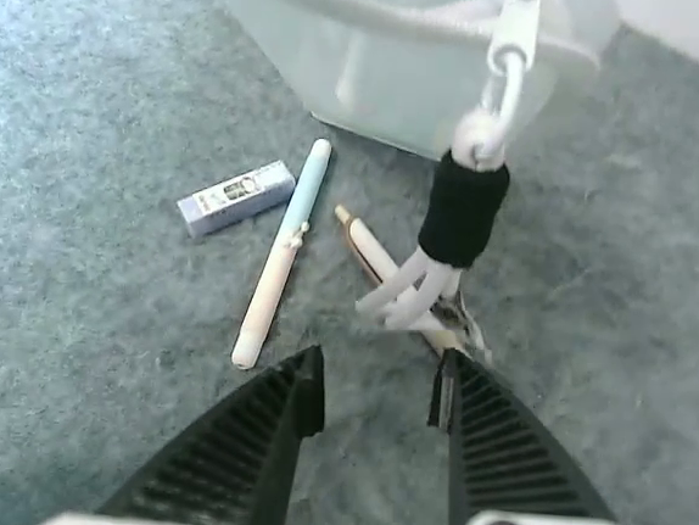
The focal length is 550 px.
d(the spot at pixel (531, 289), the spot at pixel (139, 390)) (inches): 7.6
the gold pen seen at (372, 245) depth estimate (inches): 11.0
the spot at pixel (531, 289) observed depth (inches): 11.0
